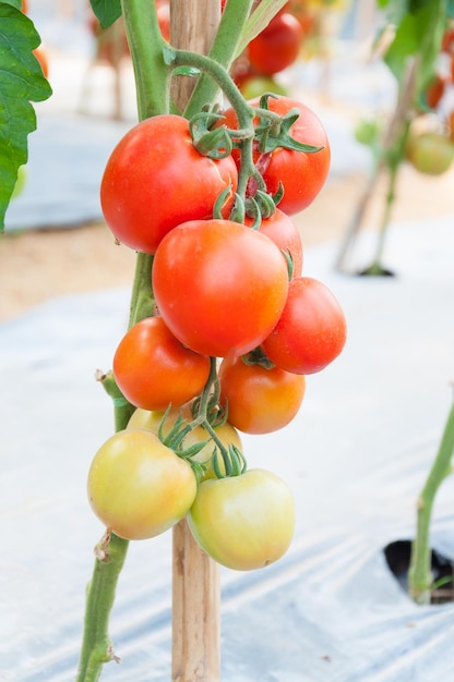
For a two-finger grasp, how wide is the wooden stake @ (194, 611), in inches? 1.0 in
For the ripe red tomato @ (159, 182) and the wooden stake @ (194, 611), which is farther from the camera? The wooden stake
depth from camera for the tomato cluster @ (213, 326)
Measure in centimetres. 61.7 cm
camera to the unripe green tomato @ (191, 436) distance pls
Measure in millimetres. 674 mm
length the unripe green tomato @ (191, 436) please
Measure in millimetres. 57 mm
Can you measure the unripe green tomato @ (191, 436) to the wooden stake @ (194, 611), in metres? 0.128 m
